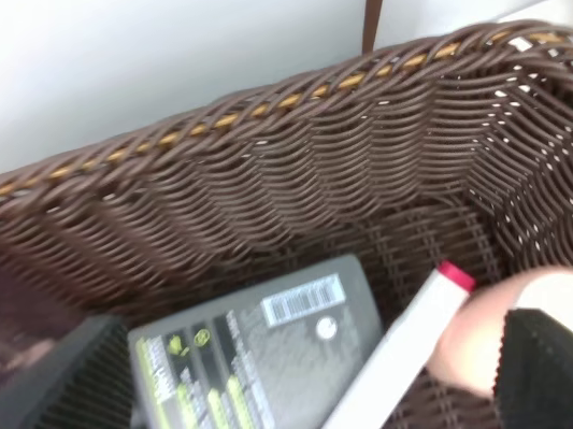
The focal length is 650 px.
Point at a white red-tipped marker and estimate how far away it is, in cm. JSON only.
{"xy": [402, 348], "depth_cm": 23.4}
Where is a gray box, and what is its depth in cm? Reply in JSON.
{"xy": [258, 354], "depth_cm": 25.5}
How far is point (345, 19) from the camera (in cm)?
32.5
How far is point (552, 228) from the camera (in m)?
0.266
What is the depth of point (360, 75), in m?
0.228
